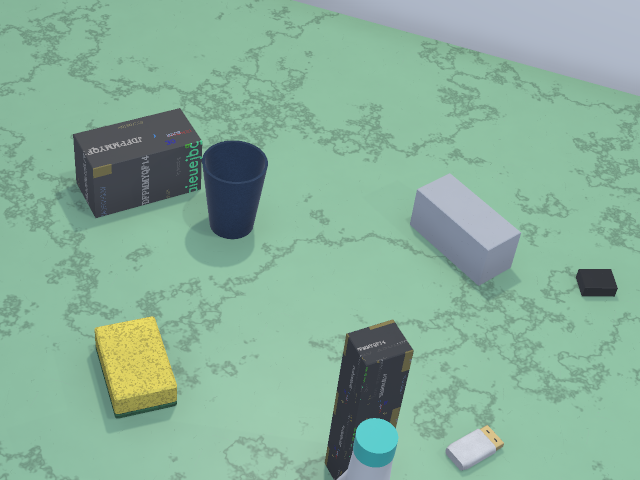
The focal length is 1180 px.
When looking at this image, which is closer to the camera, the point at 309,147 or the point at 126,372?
the point at 126,372

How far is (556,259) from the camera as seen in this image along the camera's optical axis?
1.296m

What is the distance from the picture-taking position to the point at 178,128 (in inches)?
50.45

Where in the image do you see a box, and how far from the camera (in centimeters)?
(367, 387), 94.9 centimeters

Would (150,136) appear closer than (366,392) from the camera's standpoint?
No

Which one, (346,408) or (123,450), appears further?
(123,450)

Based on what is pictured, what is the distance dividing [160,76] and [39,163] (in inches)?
8.40

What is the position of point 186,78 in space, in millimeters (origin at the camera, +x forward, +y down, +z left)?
(1463, -201, 166)

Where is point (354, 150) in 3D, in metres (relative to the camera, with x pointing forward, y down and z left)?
(1.395, -0.106, -0.041)

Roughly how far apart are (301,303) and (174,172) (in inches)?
8.23

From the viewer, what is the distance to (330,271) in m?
1.250

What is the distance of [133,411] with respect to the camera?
1091 mm

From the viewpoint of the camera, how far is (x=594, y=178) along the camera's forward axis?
140.0cm

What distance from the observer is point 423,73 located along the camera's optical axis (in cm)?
151.7

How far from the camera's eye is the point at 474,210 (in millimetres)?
1258

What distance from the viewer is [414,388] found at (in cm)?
114.9

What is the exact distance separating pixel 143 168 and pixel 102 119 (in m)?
0.166

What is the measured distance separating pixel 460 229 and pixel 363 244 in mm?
111

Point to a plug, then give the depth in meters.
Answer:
(474, 447), 1.092 meters
